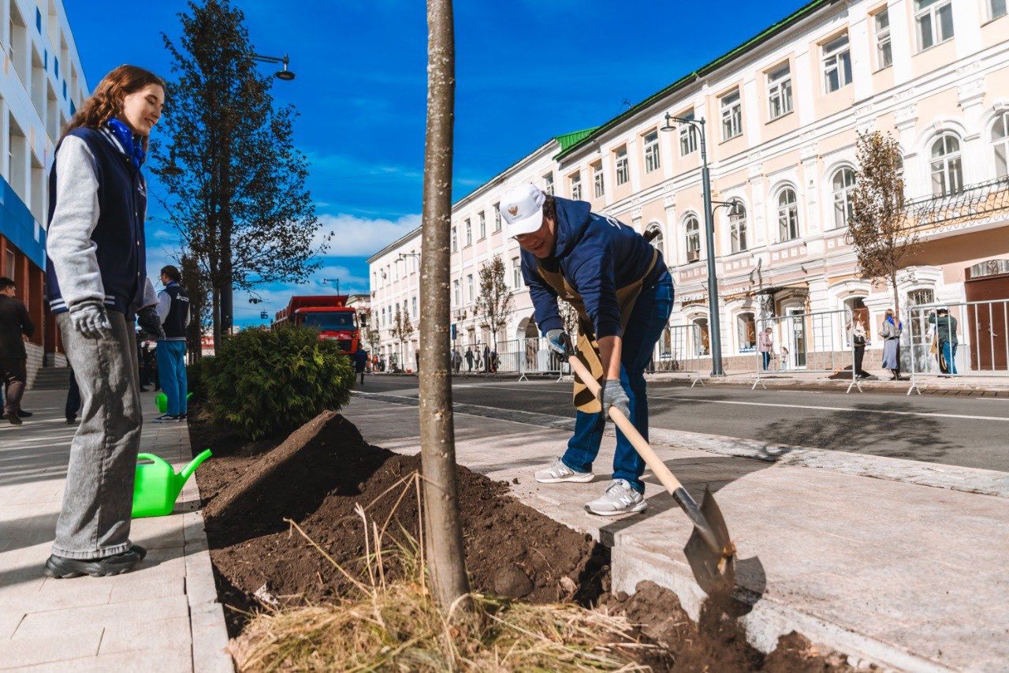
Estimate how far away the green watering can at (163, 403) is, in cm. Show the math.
Edge pixels: (154, 397), (192, 397)
Actual size ≈ 31.7 cm
Size in the image = 192 - 154 = 38 px
Focal length ≈ 700 px
Depth = focal length · actual size / size in the image = 700 · 31.7 / 38 = 583.9 cm
